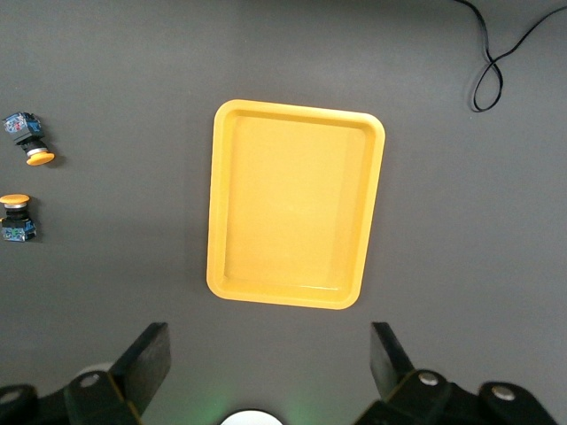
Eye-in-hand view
I want a half-size crop that includes the yellow-capped buttons at (16, 217). Which half do I discard, right or left?
Right

If you faced the camera, which of your ears, left or right, would be nearer to the yellow-capped buttons at (16, 217)?
Right

